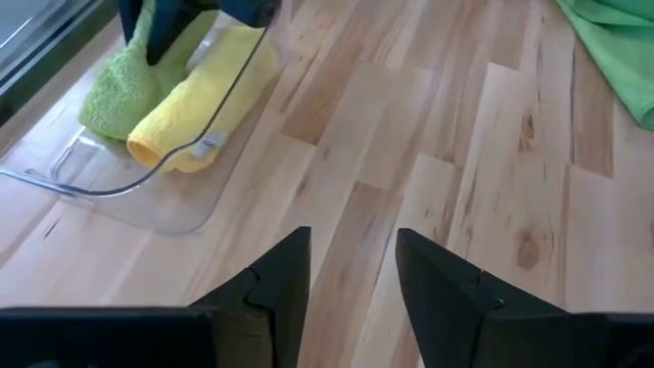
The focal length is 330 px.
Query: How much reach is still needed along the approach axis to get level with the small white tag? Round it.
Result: ~15 cm
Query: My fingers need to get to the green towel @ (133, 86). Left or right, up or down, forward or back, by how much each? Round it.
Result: Left by 17 cm; up by 4 cm; forward by 18 cm
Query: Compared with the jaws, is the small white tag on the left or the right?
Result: Left
